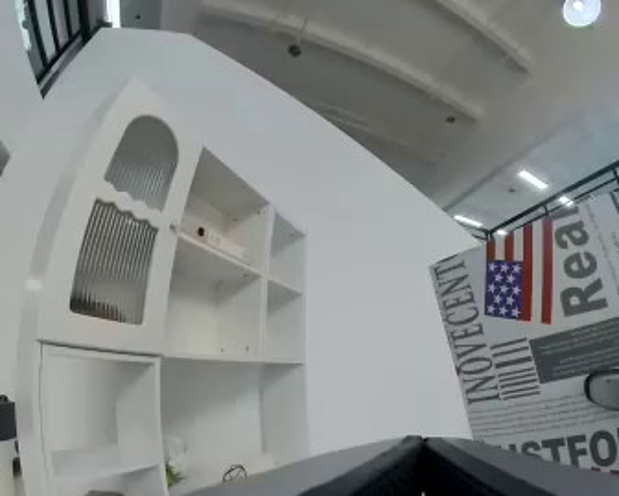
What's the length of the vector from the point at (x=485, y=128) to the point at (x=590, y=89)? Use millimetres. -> About 1820 millimetres
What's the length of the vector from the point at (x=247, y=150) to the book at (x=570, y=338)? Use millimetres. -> About 1794 millimetres
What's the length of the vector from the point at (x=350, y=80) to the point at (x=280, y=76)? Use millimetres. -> About 1052 millimetres
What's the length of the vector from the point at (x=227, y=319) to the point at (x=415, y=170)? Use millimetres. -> About 4872 millimetres
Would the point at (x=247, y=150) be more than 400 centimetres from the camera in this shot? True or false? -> False
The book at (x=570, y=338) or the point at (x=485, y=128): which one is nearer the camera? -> The book at (x=570, y=338)
